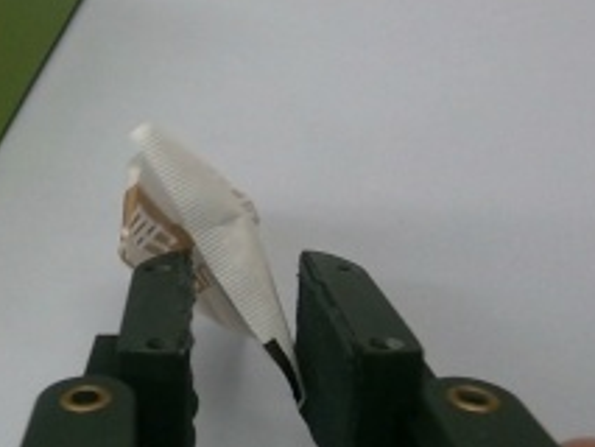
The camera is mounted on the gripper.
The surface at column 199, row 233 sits 11 cm from the camera.
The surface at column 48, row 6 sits 23 cm from the camera.
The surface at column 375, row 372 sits 8 cm from the camera.
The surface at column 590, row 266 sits 15 cm from the camera.
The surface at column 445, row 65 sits 20 cm from the camera.
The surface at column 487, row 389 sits 8 cm from the camera.
